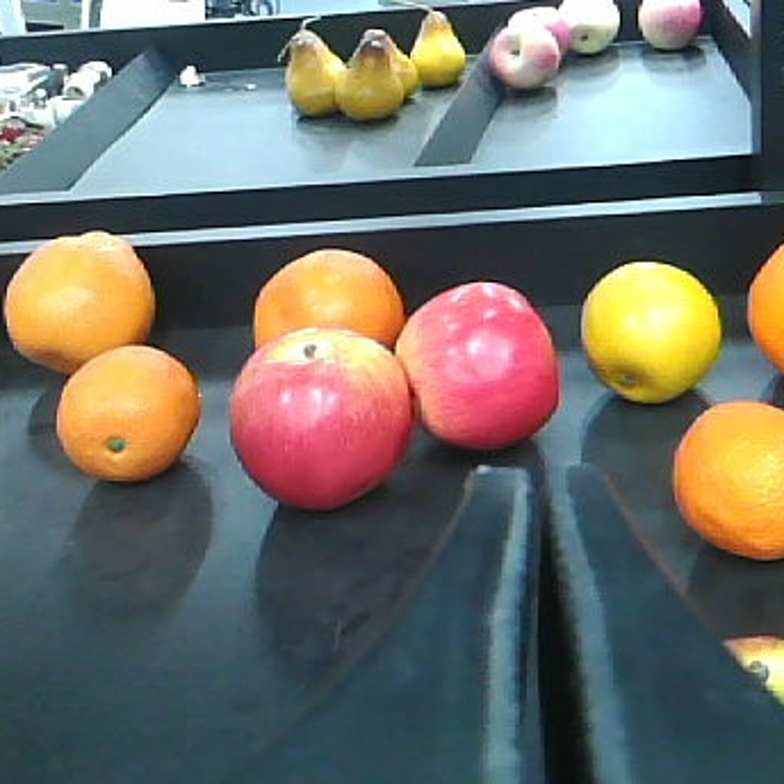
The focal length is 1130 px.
**Question:** If the camera rolled a half turn around its lens axis, which side of the image would the lemon be on, right or left?
**Answer:** Left

**Question:** To centre the lemon in the shot, which way should the camera pan, right or left?
**Answer:** Right

